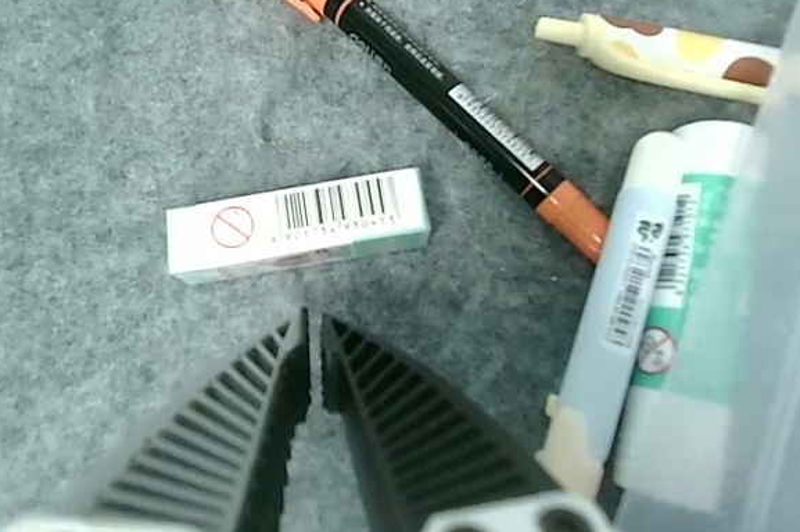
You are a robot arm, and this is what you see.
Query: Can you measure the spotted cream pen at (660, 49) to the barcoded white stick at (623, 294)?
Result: Approximately 6.2 cm.
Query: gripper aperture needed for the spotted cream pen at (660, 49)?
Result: About 1.2 cm.
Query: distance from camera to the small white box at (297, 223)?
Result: Somewhere near 14.1 cm.
